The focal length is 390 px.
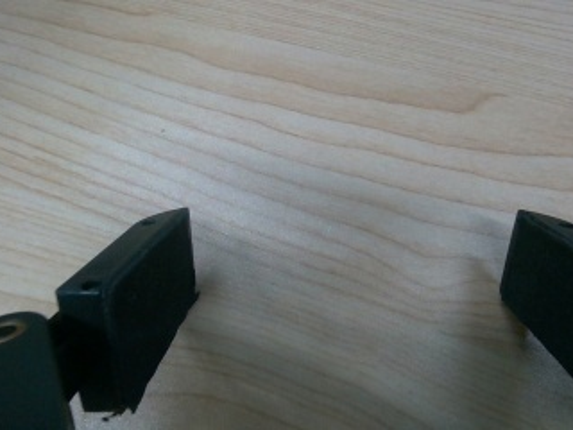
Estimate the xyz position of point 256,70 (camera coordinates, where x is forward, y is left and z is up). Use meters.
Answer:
(0.139, 0.010, 0.051)

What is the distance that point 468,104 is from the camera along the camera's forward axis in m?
0.127

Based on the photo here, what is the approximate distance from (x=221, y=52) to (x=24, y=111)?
0.229 ft

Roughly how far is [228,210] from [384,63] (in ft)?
0.256

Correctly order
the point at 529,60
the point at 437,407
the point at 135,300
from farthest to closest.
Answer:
1. the point at 529,60
2. the point at 437,407
3. the point at 135,300

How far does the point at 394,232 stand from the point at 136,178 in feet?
0.258

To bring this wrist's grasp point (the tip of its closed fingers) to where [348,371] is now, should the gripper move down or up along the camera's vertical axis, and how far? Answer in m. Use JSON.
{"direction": "down", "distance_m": 0.031}

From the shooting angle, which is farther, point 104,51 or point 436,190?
point 104,51

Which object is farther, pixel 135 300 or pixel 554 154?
pixel 554 154

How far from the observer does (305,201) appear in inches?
4.48

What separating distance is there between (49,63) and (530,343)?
0.179 meters

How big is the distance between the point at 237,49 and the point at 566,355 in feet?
0.445

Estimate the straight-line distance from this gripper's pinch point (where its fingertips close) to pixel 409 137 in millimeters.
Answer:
41

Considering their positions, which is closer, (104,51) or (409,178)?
(409,178)

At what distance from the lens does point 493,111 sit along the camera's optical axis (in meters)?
0.125

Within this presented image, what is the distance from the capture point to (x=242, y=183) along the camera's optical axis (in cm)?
11.8

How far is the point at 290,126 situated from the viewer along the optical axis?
127mm

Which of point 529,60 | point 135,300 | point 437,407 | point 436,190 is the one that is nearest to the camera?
point 135,300

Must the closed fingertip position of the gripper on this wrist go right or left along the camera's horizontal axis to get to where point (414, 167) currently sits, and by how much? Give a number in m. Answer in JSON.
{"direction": "right", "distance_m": 0.024}

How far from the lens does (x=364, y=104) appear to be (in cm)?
12.9

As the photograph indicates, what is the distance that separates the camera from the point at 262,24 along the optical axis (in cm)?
15.1

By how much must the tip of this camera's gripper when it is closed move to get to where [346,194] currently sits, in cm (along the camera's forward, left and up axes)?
(0.2, -0.2, 1.2)

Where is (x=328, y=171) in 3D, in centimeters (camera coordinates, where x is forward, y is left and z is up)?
(11.8, -1.3, 1.3)

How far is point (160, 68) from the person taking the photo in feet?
0.468

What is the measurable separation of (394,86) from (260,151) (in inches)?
2.06

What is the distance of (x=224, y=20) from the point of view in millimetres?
153

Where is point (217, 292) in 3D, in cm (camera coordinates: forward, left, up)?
(10.3, 1.8, -2.0)
